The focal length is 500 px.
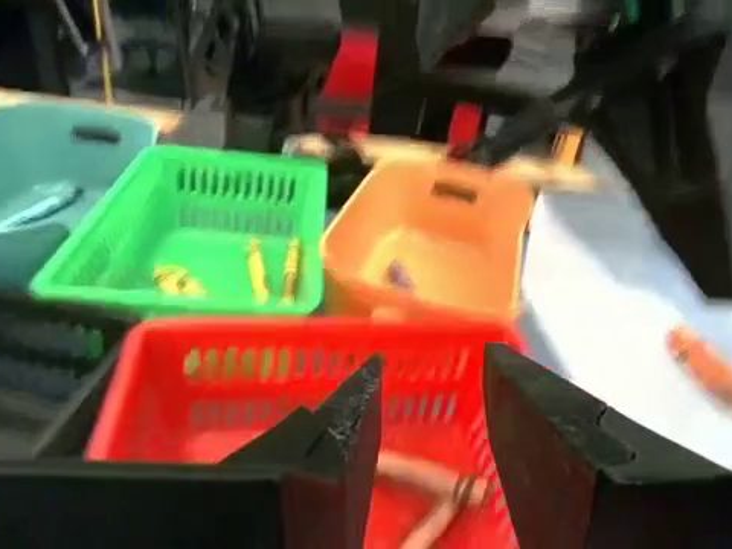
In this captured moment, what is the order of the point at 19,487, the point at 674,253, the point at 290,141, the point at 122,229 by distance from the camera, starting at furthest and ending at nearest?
1. the point at 290,141
2. the point at 122,229
3. the point at 674,253
4. the point at 19,487

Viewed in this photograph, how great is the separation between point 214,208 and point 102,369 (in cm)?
18.0

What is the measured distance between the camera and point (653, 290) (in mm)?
346

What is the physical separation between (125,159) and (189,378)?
0.21 m

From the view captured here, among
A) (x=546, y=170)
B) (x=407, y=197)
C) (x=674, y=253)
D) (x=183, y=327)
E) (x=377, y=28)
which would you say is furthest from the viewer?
(x=377, y=28)

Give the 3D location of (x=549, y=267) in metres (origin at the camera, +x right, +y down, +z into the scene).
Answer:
(0.109, -0.004, 0.289)

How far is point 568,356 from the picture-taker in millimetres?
273

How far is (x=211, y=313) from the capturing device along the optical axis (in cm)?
19.8

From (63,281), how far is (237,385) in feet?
0.28

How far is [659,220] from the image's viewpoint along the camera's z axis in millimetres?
145

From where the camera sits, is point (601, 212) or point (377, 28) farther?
point (377, 28)

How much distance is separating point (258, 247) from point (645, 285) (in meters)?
0.27

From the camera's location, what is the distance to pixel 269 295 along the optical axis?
29.0 cm

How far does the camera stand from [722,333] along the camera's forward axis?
0.30 metres

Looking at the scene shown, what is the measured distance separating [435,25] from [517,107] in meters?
0.59

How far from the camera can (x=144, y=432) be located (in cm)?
16.7

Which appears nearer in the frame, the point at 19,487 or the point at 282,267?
the point at 19,487

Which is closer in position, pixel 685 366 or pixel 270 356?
pixel 270 356

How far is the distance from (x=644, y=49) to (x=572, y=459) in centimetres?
10.8

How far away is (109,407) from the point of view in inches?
5.87

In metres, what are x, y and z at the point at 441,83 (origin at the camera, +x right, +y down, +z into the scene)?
(0.104, -0.262, 0.675)

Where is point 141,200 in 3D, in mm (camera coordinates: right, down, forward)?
(-129, -42, 286)

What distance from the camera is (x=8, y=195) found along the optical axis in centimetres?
32.5
